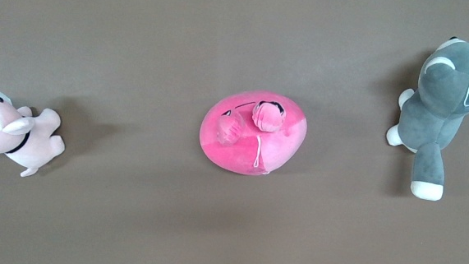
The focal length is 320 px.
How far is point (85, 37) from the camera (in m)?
0.619
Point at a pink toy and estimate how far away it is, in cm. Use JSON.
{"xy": [252, 131], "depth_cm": 49.3}
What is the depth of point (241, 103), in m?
0.514
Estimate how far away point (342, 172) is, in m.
0.658
